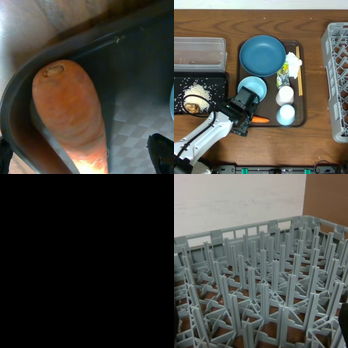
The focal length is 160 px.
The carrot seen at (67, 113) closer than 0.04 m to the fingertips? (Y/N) Y
